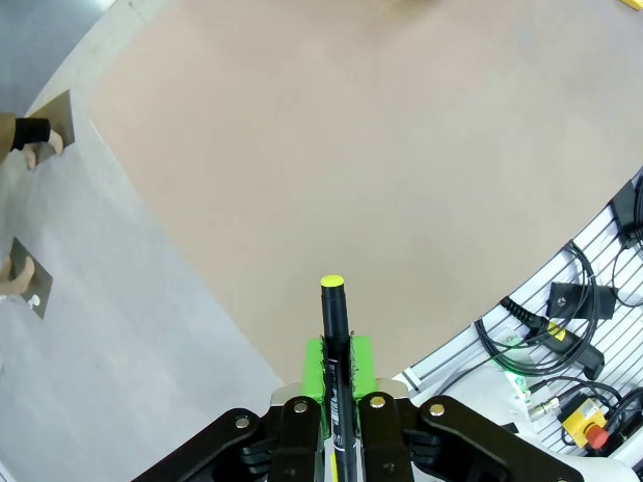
### Report the depth value at the pen located at (x=333, y=359).
5.4 inches

### How much deeper does the spot at (x=599, y=232) sit in the image than the spot at (x=349, y=113)?
4.2 inches

### Could you estimate how far the table located at (x=348, y=152) is from the camera?
17.0 inches

### whats closer to the camera the spot at (x=581, y=328) or the spot at (x=560, y=194)
the spot at (x=560, y=194)

### For this image, determine the depth of the spot at (x=482, y=74).
15.7 inches

### From where this photo was taken, how far away is the spot at (x=469, y=188)?
16.5 inches

### Work out how far the spot at (x=571, y=393) is from the camera's viewpoint.
20.3 inches

### How far is the pen located at (x=333, y=359) from the table located at (x=348, y=152)?
13.1 inches

